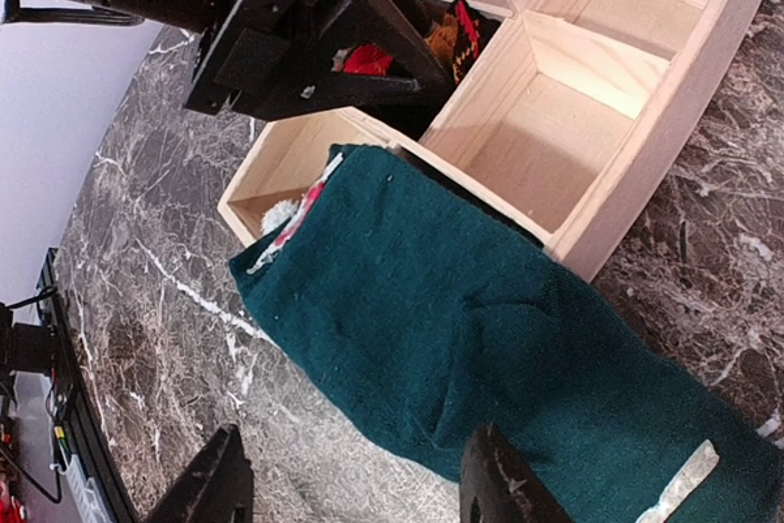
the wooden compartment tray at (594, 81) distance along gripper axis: 13.3 centimetres
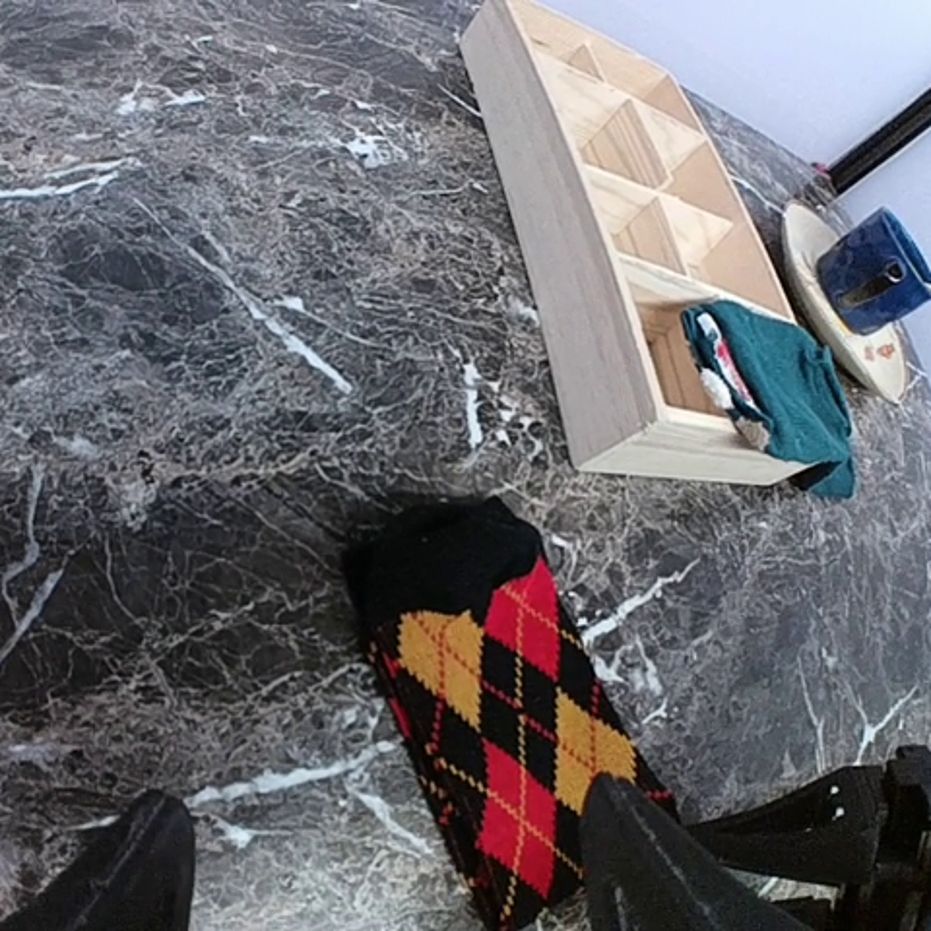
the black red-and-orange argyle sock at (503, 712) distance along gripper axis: 10.0 centimetres
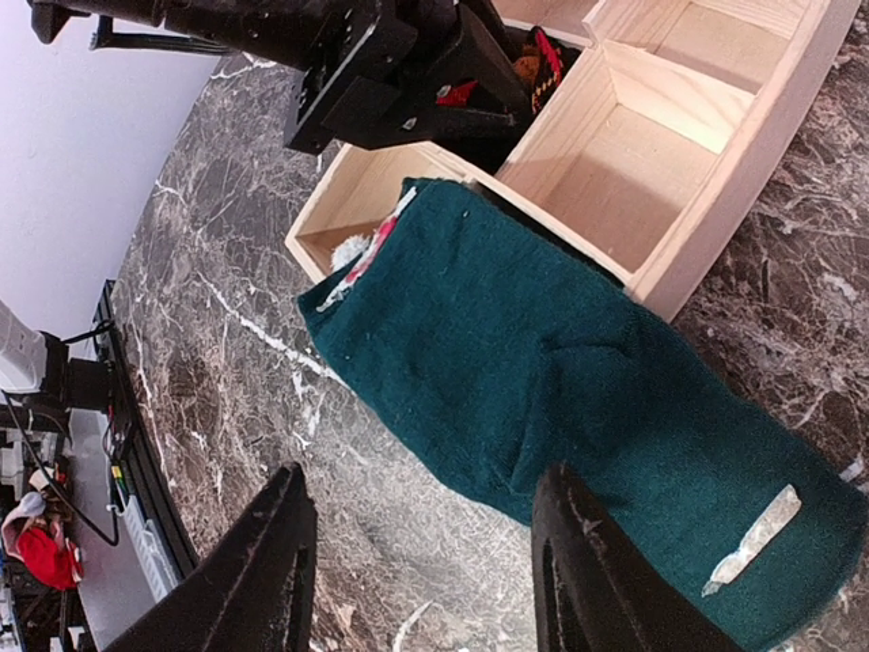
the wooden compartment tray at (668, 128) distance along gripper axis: 14.2 centimetres
